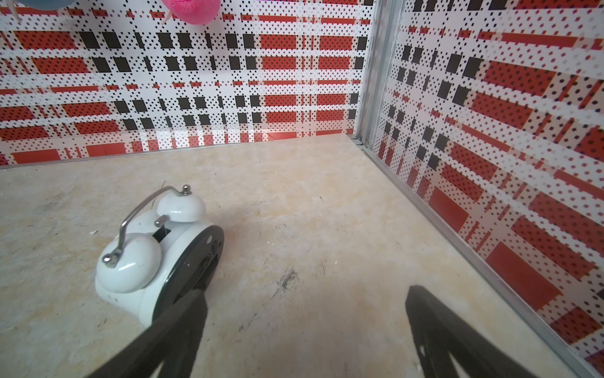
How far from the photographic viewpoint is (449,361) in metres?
0.077

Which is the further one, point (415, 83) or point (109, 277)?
point (415, 83)

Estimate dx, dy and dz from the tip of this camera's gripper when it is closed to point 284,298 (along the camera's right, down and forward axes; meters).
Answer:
(-0.020, 0.051, 0.108)

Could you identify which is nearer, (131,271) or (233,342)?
(131,271)

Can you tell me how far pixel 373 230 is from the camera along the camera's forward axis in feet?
0.898

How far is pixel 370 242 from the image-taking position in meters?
0.259

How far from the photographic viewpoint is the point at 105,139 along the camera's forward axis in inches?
17.07

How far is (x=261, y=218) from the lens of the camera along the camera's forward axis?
28.4 centimetres

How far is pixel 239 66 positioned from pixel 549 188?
48.9 centimetres

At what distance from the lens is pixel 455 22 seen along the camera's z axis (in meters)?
0.294

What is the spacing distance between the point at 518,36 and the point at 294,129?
0.377 meters

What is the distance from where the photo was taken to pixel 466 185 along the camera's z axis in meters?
0.307

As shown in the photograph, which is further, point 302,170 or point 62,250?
point 302,170

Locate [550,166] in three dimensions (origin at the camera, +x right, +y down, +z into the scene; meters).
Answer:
(0.255, -0.019, 0.218)

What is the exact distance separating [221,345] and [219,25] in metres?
0.448

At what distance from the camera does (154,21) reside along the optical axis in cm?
35.6

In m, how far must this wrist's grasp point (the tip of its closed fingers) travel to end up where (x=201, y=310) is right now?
0.048

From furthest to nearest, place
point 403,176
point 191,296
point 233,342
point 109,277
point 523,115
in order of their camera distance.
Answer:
point 403,176
point 523,115
point 233,342
point 109,277
point 191,296

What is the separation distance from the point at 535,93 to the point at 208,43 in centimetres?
47.8

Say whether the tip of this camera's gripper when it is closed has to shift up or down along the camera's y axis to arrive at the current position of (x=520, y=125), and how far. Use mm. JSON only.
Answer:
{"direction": "up", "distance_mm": 114}

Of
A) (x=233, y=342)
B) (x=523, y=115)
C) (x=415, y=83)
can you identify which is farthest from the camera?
(x=415, y=83)

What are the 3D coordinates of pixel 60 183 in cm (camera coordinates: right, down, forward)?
(-38.5, -0.4, 33.2)

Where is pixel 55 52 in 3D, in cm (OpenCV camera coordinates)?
(-40.6, -20.3, 34.4)

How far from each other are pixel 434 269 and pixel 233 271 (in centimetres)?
21.8

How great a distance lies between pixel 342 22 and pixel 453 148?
0.986ft

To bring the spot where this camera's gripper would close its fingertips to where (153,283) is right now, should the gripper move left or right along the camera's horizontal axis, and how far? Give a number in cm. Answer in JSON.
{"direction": "left", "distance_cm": 9.8}

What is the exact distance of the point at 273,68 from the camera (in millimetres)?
435
